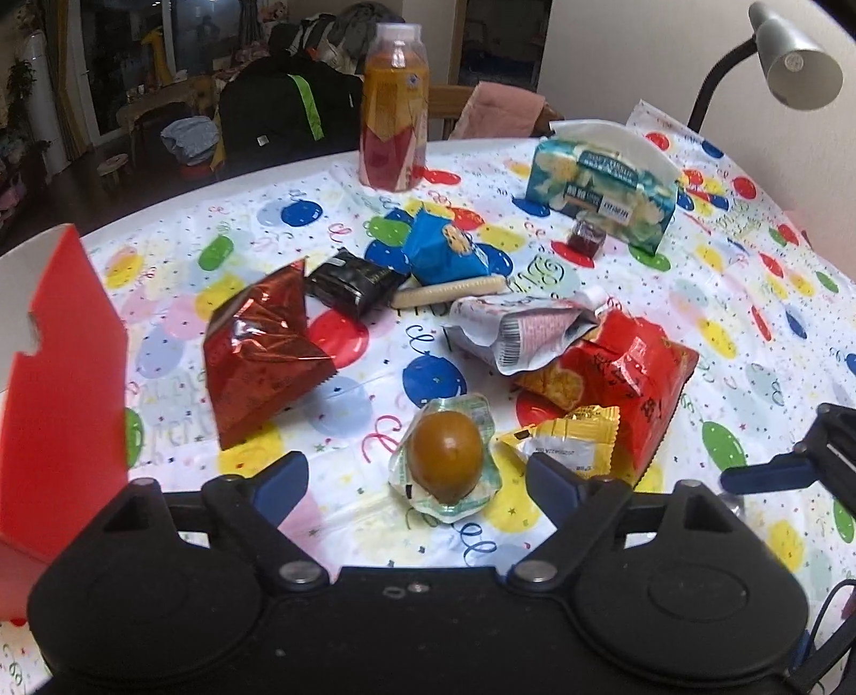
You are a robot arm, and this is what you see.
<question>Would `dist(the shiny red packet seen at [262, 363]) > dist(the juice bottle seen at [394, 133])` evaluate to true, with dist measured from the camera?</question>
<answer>No</answer>
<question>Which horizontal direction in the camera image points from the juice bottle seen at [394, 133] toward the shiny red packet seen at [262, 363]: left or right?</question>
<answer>Left</answer>
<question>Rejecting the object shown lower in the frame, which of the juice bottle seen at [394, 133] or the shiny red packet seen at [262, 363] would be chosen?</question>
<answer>The juice bottle</answer>
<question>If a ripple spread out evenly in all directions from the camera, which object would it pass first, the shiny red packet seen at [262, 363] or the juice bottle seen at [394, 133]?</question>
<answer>The shiny red packet</answer>
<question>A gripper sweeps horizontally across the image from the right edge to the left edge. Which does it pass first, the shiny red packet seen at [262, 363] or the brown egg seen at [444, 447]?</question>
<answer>The brown egg</answer>
